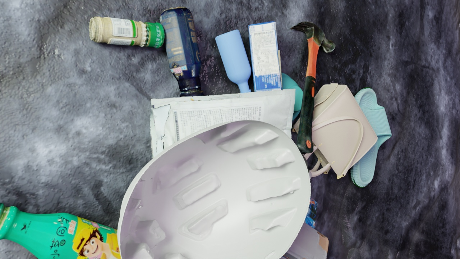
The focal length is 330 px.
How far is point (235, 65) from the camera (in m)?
0.61
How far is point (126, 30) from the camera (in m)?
0.50
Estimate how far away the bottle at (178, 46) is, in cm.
56.6
